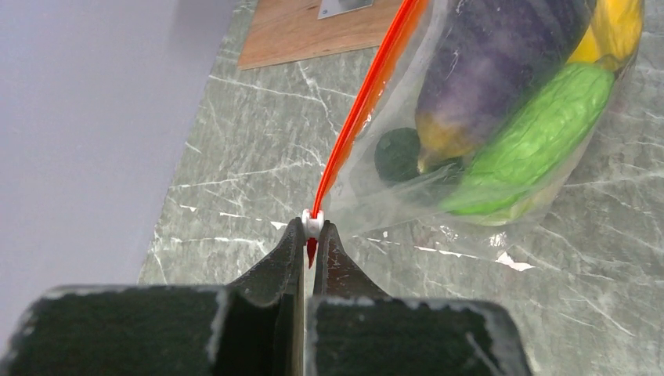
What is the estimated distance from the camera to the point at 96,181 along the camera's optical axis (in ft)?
1.77

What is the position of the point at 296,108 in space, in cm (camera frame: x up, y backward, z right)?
(12.9, -53.6, -5.5)

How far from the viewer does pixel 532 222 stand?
0.32 meters

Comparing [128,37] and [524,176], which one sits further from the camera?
[128,37]

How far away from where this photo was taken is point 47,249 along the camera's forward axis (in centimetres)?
49.3

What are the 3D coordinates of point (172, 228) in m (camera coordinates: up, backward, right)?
(-0.068, -0.598, -0.282)

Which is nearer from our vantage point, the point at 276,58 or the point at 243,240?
the point at 243,240

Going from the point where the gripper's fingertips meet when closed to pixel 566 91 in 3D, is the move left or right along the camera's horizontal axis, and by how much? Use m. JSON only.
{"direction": "right", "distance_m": 0.146}

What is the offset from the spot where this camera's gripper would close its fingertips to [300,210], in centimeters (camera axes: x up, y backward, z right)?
(-1.0, -32.1, -3.7)

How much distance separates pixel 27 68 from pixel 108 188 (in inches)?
7.73

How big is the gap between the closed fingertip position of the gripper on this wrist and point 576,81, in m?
0.18

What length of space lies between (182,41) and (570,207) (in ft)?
2.23

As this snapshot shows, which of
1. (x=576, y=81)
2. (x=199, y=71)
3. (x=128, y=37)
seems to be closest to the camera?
(x=576, y=81)

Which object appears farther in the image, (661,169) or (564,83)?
(661,169)

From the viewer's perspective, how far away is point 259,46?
632mm

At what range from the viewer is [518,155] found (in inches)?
8.20

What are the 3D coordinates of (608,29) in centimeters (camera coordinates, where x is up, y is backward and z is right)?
(9.8, -20.4, 16.9)

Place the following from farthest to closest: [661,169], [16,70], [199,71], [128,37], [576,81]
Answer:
[199,71]
[128,37]
[16,70]
[661,169]
[576,81]

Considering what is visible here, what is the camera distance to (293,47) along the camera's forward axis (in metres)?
0.58

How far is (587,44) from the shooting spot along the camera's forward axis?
20.1 cm

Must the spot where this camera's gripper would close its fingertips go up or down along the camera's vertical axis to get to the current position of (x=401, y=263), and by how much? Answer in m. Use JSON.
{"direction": "down", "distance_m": 0.064}

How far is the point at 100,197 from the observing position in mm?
549

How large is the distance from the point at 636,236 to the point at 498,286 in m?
0.12

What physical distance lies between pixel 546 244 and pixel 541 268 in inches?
0.92

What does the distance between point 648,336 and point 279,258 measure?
0.33m

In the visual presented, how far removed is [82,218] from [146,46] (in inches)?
12.28

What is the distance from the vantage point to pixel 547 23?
18.9 centimetres
